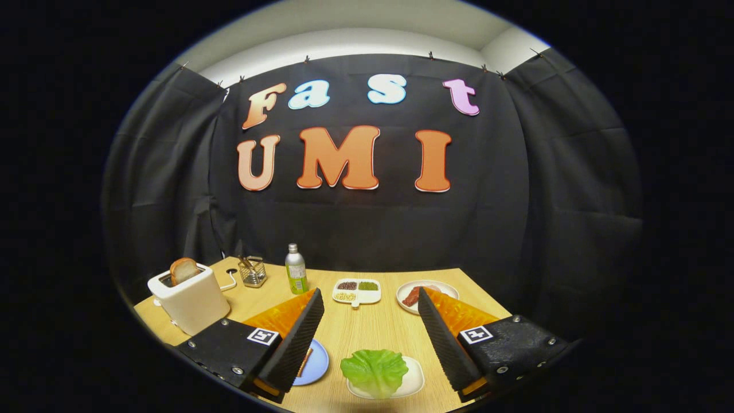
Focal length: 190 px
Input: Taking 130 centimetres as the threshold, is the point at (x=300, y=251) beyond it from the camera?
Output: No.
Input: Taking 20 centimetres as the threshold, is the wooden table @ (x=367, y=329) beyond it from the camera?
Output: Yes.
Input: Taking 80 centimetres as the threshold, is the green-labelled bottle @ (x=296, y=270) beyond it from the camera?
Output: No.
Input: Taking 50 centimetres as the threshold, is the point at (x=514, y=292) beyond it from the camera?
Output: Yes.
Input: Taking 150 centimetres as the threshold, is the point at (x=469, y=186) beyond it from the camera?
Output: No.
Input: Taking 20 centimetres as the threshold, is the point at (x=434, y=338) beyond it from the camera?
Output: No.
